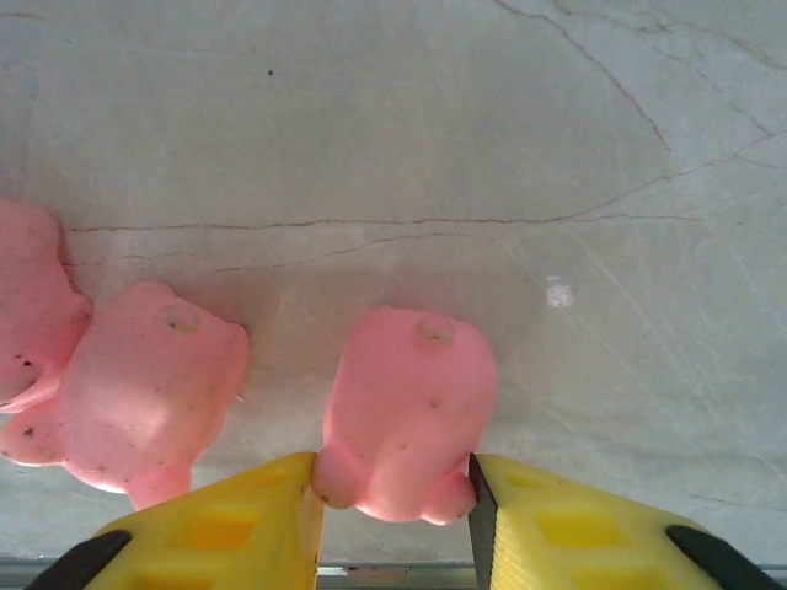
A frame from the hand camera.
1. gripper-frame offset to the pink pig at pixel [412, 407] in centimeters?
0.3 right, then 2.1 up, then 0.4 back
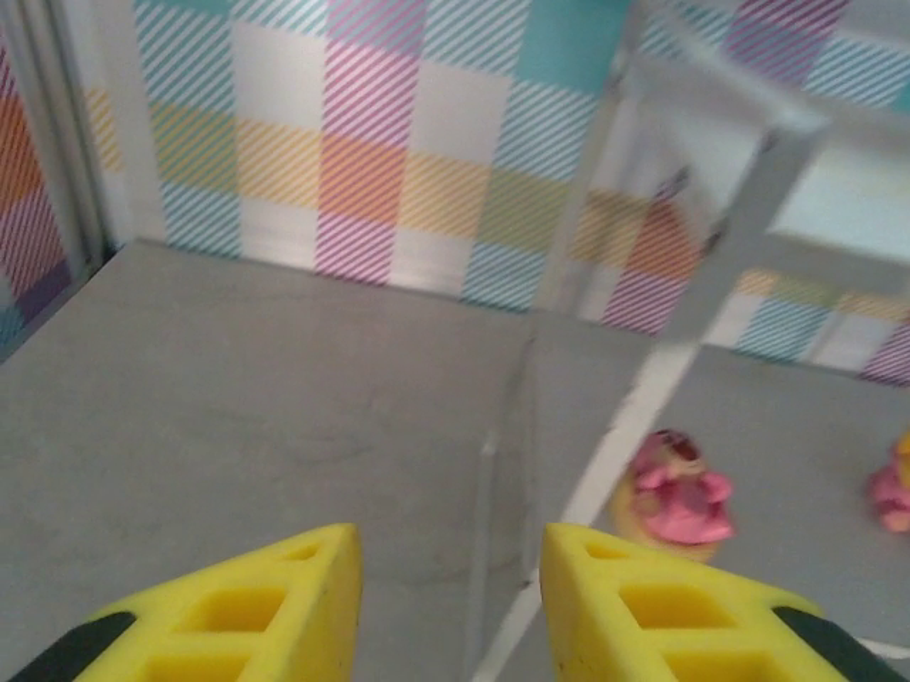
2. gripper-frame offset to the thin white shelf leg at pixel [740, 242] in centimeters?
7.0 right, then 3.5 up, then 6.3 forward
